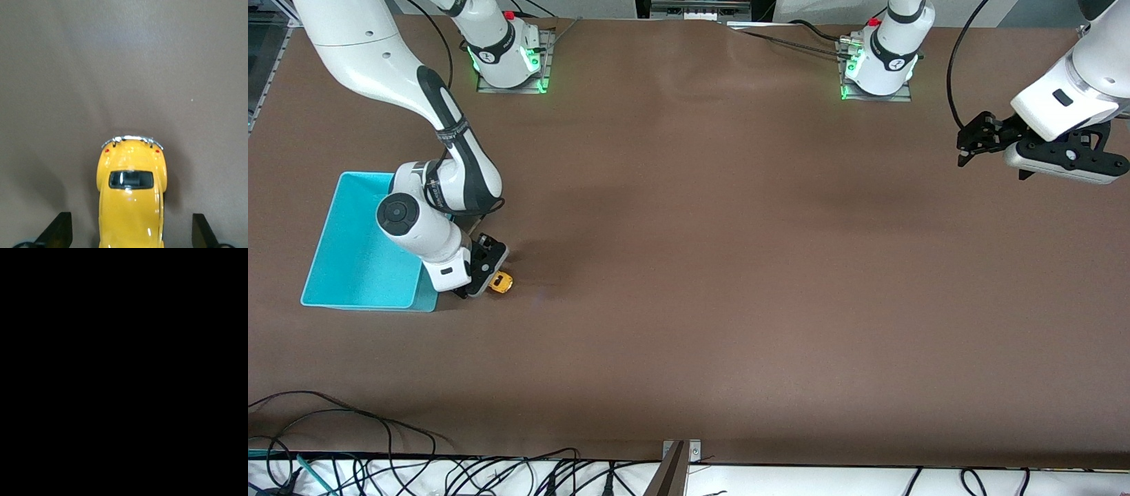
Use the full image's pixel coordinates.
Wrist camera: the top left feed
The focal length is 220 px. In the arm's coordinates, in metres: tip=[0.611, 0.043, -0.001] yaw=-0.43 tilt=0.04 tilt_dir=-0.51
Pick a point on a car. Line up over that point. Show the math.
Car: at (131, 213)
Going straight down, the gripper lands at: (134, 220)
Error right in the image ≈ -0.001 m
Error up in the image ≈ 0.018 m
Image right, in the arm's axes = (cos(yaw), sin(yaw)) = (cos(-0.43), sin(-0.43)) = (0.909, -0.417)
Image up, in the arm's axes = (-sin(yaw), cos(yaw)) = (0.417, 0.909)
Move = error right × image right + error up × image up = -0.001 × (0.909, -0.417) + 0.018 × (0.417, 0.909) = (0.007, 0.017) m
Goal = tip + move = (0.611, 0.043) + (0.007, 0.017) = (0.618, 0.060) m
Distance to move = √(0.007² + 0.017²) = 0.018 m
Already lined up (within 0.02 m)? 0.018 < 0.02, so yes
